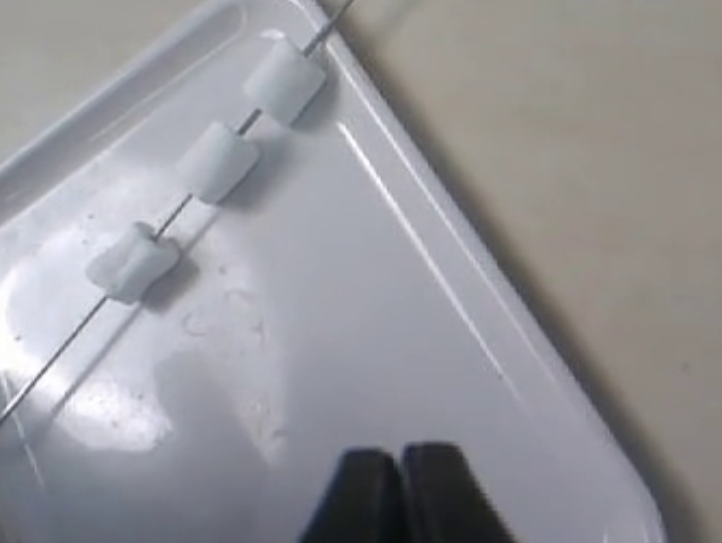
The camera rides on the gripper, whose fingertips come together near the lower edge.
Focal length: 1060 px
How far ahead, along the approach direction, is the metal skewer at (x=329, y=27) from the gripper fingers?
27.5 centimeters
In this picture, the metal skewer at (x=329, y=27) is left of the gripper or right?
left
